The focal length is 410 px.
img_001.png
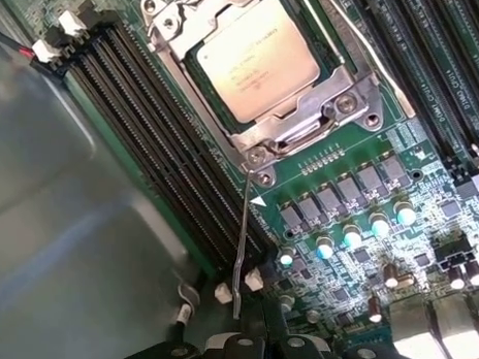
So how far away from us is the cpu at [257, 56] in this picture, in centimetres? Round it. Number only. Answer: 17
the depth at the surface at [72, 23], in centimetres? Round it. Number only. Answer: 18
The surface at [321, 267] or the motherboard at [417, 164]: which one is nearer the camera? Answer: motherboard at [417, 164]
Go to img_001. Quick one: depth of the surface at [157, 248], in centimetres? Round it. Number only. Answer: 22
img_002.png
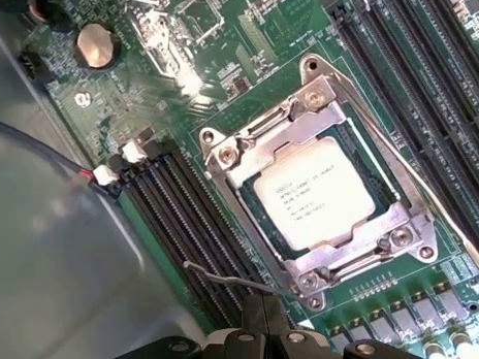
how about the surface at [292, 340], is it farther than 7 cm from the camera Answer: Yes
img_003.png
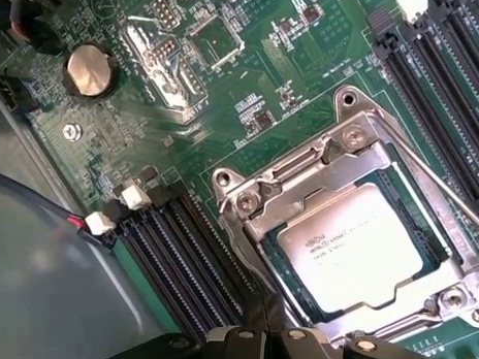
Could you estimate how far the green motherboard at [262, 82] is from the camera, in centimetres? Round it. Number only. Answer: 16
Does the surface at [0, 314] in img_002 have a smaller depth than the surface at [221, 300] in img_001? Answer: Yes
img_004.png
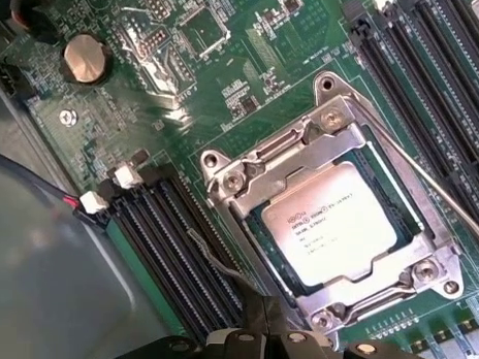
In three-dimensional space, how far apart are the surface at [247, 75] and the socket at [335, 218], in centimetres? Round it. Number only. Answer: 7
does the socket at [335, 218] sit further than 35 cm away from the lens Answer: No
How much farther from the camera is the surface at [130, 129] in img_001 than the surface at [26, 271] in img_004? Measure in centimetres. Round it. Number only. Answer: 7
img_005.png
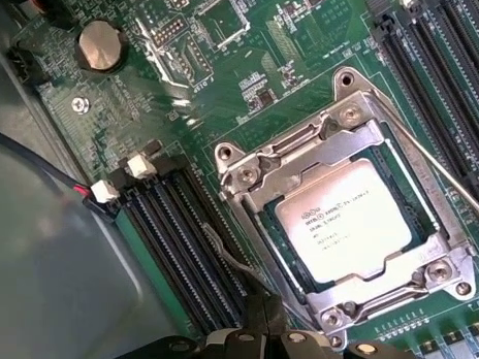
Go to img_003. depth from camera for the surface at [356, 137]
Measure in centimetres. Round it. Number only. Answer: 15
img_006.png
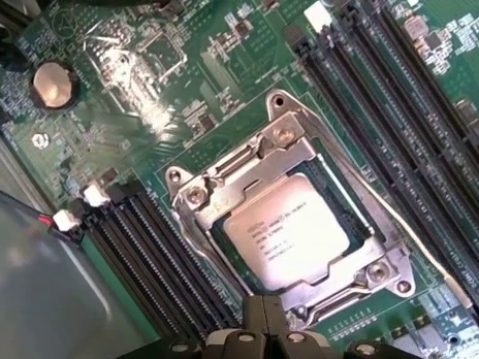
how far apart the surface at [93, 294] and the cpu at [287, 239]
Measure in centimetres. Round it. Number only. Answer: 10
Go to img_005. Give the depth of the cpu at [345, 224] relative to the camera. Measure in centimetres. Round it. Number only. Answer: 16
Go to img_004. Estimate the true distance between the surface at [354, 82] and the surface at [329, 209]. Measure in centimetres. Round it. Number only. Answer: 5
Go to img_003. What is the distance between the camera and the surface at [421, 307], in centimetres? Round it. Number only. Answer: 15
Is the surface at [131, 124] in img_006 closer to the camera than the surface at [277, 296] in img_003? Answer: No
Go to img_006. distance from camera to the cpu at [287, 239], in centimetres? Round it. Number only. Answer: 17
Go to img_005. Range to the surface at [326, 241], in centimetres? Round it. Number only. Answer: 16
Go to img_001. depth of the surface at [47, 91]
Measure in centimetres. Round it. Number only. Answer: 20
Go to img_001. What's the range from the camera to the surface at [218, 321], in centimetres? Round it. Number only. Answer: 23
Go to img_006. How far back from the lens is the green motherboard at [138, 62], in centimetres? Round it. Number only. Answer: 18
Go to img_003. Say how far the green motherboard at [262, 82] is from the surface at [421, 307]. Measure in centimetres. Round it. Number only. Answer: 10
